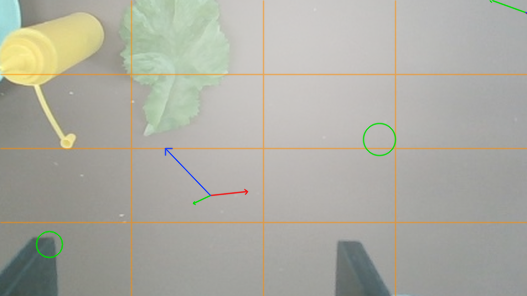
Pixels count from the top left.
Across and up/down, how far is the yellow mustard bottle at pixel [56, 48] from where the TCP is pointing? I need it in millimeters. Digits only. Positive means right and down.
(-132, -56)
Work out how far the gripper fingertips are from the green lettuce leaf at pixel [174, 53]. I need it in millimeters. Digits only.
364
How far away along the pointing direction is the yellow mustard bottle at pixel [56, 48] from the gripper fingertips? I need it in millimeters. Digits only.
238
